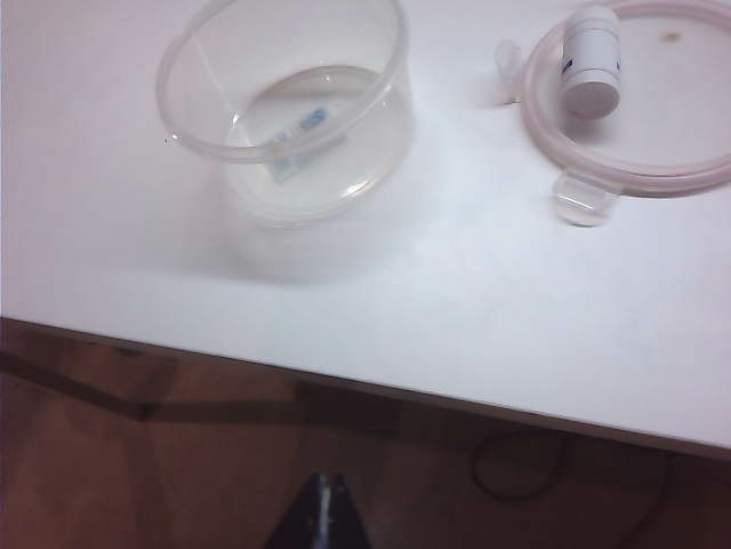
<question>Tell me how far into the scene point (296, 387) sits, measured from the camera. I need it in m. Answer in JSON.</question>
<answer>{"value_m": 1.08}</answer>
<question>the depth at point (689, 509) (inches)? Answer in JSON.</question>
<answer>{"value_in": 33}</answer>
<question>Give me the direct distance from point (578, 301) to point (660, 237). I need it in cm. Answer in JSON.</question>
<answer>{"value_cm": 6}</answer>
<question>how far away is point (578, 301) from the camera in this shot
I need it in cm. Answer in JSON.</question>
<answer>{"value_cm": 27}</answer>
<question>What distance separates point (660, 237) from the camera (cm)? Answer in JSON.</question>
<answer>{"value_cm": 28}</answer>
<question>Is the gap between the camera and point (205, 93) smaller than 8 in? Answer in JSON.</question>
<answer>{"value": false}</answer>
